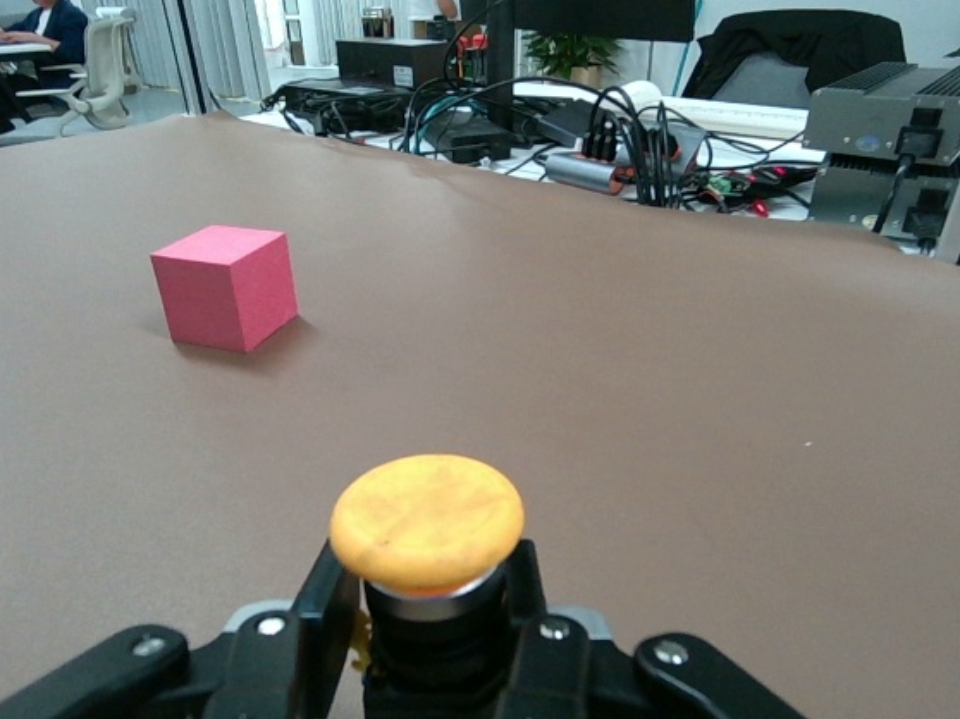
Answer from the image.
Query: Need depth of the orange cap from the camera.
a) 0.074 m b) 0.126 m
Result: b)
Query: How wide do my fingers need to spread to hold the orange cap?
a) 0.038 m b) 0.066 m c) 0.116 m d) 0.022 m
Result: a)
